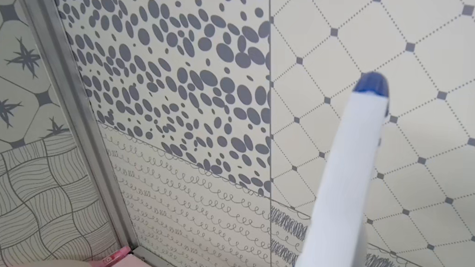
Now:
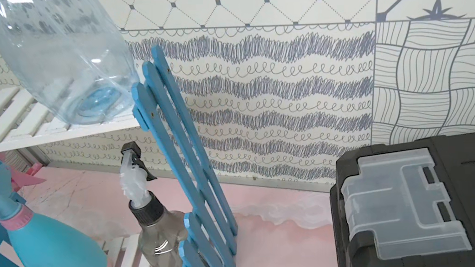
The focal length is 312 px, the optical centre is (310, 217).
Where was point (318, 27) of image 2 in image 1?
out of view
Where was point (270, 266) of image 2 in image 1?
out of view
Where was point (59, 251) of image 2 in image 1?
out of view
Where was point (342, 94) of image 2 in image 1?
out of view
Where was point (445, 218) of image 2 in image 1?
out of view
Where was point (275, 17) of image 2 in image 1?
out of view
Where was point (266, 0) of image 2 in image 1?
out of view
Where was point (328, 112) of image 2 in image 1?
out of view
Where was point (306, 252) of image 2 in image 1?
out of view
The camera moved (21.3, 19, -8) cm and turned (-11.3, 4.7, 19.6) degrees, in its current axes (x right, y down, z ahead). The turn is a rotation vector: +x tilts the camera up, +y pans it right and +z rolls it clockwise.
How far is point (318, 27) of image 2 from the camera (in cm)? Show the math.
In image 1: out of view, so can't triangulate
Depth ~ 40.7 cm
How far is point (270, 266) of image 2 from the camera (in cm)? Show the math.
In image 1: out of view, so can't triangulate
Depth ~ 49.8 cm
